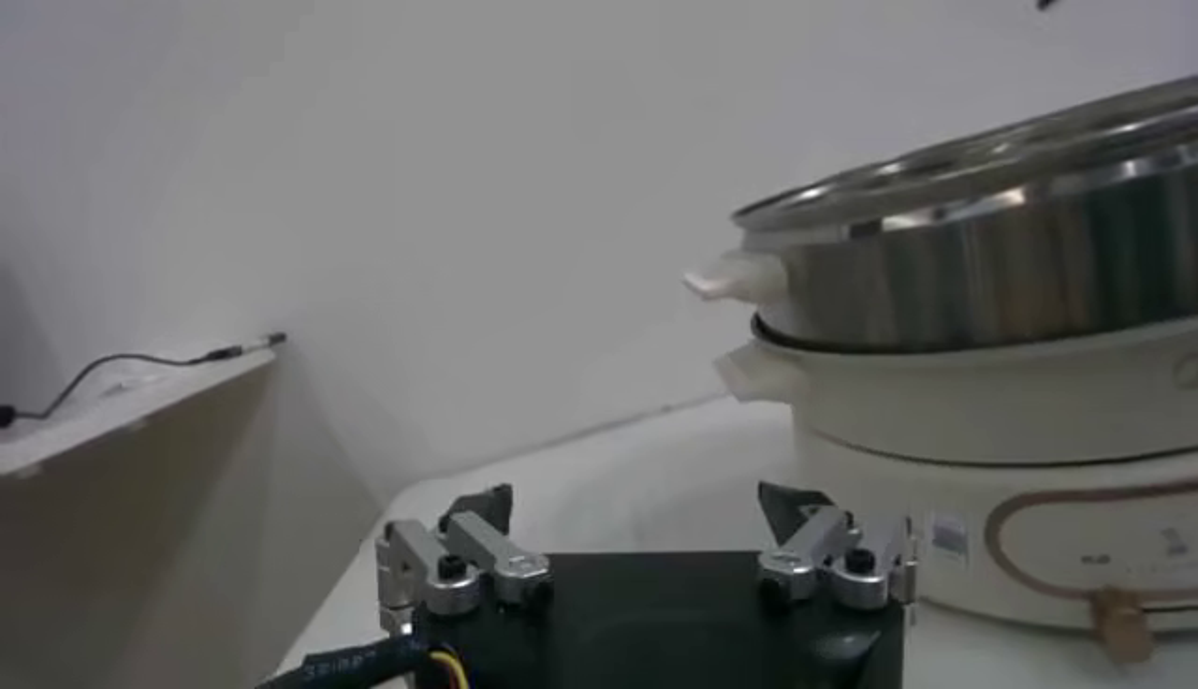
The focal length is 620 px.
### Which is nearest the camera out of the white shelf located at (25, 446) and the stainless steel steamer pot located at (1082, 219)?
the stainless steel steamer pot

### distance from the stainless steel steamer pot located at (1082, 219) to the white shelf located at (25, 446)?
~0.638 m

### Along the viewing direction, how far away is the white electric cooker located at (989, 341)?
~0.248 m

